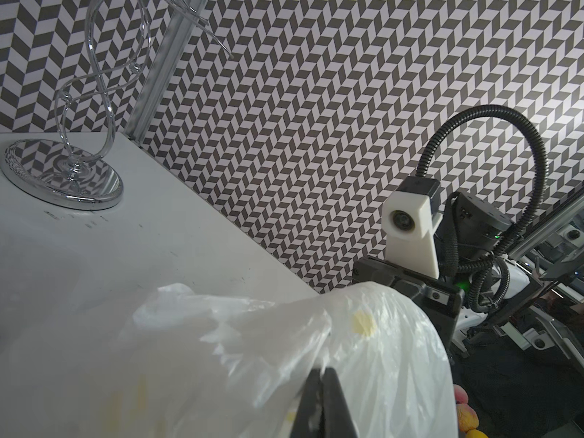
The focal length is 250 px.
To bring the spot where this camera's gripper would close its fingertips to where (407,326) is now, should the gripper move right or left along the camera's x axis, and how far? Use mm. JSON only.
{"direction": "right", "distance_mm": 52}

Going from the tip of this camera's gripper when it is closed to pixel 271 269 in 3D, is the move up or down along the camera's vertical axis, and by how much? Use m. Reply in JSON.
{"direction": "down", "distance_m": 0.070}

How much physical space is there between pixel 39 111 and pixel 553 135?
1.03 metres

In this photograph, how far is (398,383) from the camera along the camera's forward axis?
9.8 centimetres

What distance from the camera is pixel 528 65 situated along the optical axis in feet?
1.65

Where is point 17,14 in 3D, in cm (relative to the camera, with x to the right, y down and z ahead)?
(-37.3, -26.0, 37.0)

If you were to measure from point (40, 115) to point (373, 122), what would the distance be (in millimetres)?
656

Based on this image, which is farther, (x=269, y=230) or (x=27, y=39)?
(x=269, y=230)

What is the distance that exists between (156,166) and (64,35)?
0.26 meters

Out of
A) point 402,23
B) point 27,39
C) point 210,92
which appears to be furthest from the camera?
point 210,92

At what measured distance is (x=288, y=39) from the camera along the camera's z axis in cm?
57.5

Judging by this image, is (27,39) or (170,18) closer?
(27,39)

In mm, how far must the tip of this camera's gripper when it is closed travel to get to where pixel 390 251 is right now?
174

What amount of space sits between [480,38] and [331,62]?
30.6 centimetres

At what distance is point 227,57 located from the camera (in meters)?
0.61

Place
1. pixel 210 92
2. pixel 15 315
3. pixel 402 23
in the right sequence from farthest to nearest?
pixel 210 92 > pixel 402 23 > pixel 15 315

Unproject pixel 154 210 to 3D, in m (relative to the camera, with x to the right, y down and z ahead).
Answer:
(-0.284, -0.015, 0.524)

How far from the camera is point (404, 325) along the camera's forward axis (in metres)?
0.12

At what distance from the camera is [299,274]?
0.76 m

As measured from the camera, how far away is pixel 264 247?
750 millimetres

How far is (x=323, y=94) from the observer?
0.60 m

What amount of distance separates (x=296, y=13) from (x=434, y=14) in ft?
0.94

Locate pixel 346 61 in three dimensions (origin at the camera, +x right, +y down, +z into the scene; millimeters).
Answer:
(127, -335, 568)

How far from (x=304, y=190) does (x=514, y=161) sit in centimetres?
51.3

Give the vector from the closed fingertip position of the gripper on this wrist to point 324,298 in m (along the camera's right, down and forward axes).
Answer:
(0.012, -0.016, 0.033)

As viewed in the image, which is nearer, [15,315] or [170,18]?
[15,315]

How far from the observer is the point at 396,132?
0.59m
